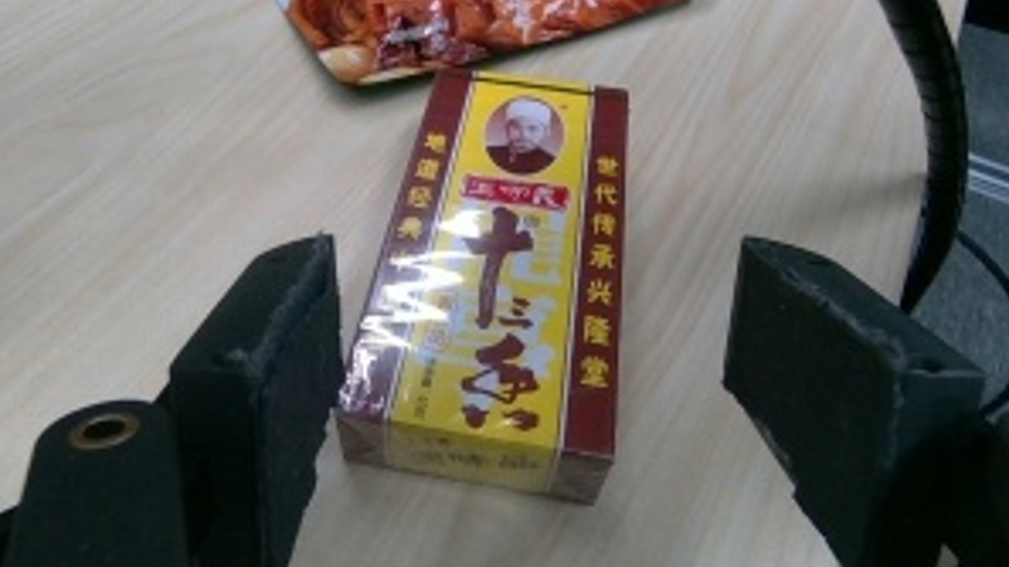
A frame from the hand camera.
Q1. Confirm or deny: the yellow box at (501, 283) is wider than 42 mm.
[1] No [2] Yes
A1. 2

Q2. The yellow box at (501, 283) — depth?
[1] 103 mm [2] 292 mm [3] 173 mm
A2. 3

